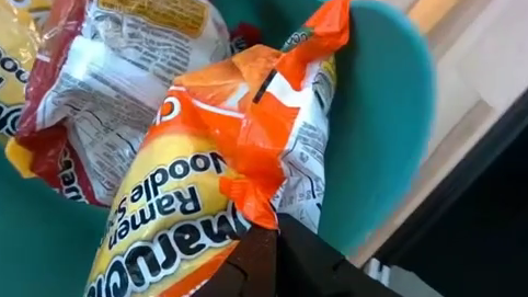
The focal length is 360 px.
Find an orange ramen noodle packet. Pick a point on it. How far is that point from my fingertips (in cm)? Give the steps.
Where the fingertips would meet: at (271, 228), depth ≈ 11.0 cm
Orange ramen noodle packet: at (213, 195), depth ≈ 10.3 cm
Ahead = object depth − fingertip depth = 10.3 − 11.0 = -0.7 cm
Right of the fingertips ≈ -1.7 cm
Down from the fingertips ≈ -1.1 cm
Distance = √(ahead² + right² + down²) = √((-0.7)² + (-1.7)² + (-1.1)²) = 2.1 cm
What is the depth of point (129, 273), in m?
0.100
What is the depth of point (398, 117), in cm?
11.3
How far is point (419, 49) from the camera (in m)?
0.103
